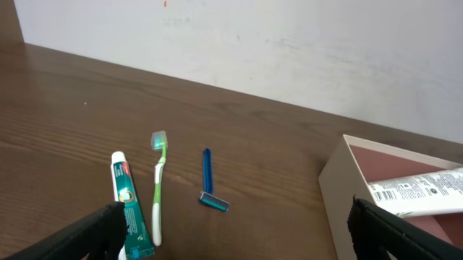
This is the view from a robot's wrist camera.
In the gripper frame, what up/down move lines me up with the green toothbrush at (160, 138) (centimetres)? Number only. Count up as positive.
-10.2

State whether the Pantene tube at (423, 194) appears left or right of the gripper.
right

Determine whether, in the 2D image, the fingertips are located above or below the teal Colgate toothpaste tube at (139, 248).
Above

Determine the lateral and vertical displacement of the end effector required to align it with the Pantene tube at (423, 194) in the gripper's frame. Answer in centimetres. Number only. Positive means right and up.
23.3, -12.4

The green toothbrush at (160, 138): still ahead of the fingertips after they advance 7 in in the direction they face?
Yes

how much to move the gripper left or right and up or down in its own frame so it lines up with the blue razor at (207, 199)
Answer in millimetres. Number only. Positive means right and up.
-32, -138

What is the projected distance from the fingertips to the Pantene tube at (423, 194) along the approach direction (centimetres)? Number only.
15.1

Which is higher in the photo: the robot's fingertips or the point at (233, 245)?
The robot's fingertips

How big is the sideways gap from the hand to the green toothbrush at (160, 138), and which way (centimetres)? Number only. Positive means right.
-11.6

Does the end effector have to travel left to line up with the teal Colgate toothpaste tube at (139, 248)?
Yes

